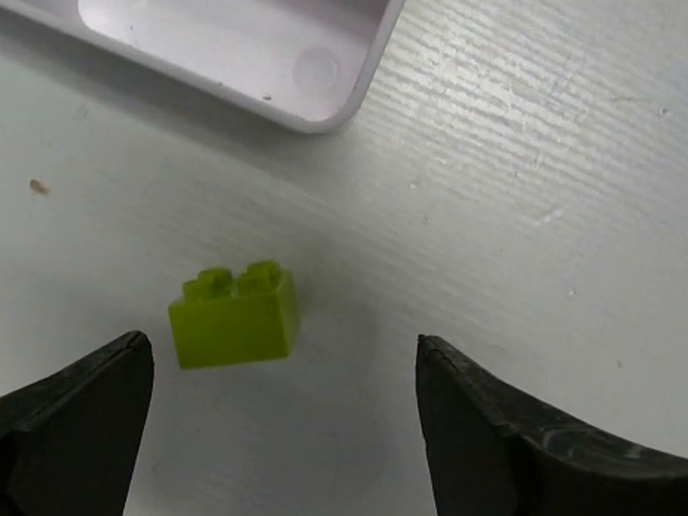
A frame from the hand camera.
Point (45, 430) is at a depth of 8.5 cm.
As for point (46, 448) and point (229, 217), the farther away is point (229, 217).
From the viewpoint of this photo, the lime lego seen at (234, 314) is 16.0 cm away.
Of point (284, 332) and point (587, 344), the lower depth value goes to point (284, 332).
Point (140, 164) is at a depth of 18.5 cm.
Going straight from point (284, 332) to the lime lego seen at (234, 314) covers 1.5 cm.
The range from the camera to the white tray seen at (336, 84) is 17.6 cm.
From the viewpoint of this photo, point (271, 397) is 19.7 cm away.
